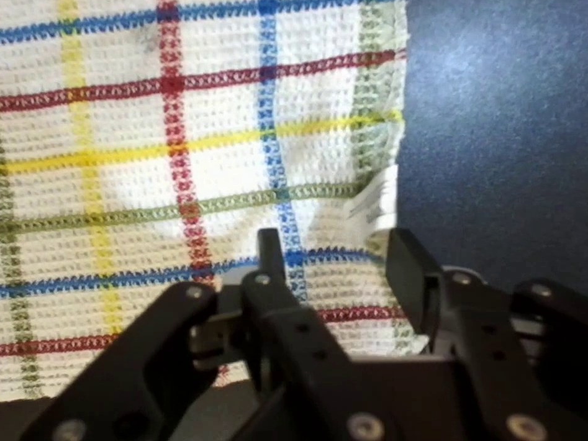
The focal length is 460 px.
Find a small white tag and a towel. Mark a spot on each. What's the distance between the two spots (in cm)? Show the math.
Small white tag: at (369, 209), depth ~ 19.6 cm
Towel: at (99, 131), depth ~ 20.2 cm
Gap across the image ~ 12.3 cm
Depth gap = 20.2 - 19.6 = 0.6 cm
Straight-line distance = sqrt(gap across the image**2 + depth gap**2) = sqrt(12.3**2 + 0.6**2) = 12.3 cm
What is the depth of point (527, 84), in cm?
20.1
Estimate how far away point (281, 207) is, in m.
0.206
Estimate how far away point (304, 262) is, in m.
0.208
